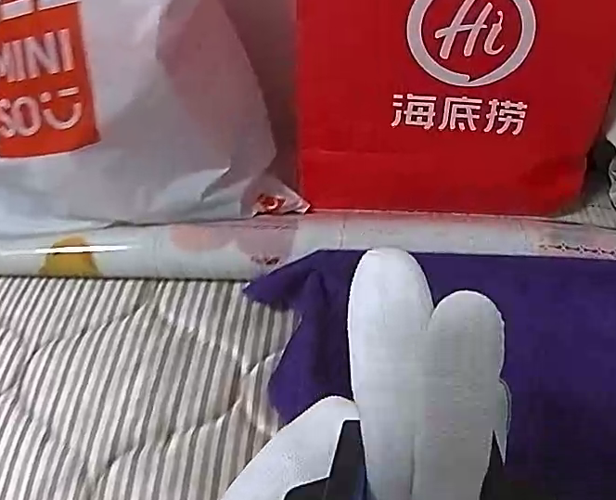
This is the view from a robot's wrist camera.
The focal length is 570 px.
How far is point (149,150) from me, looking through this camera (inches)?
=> Roughly 13.7 inches.
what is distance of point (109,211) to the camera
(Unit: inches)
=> Roughly 14.6 inches.
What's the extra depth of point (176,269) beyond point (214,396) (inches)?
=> Roughly 2.3 inches.
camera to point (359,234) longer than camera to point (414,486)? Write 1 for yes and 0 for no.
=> 1
